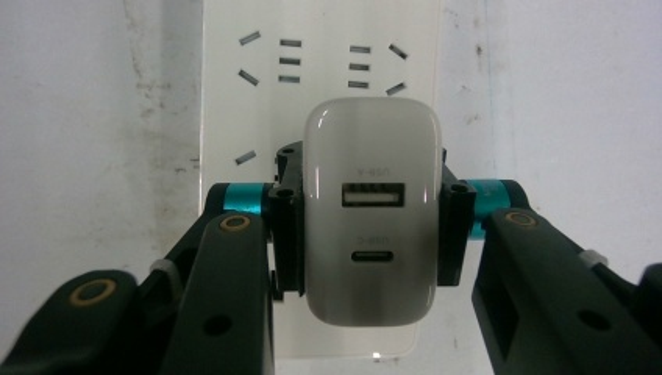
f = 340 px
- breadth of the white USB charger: 3.2 cm
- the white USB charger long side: 5.5 cm
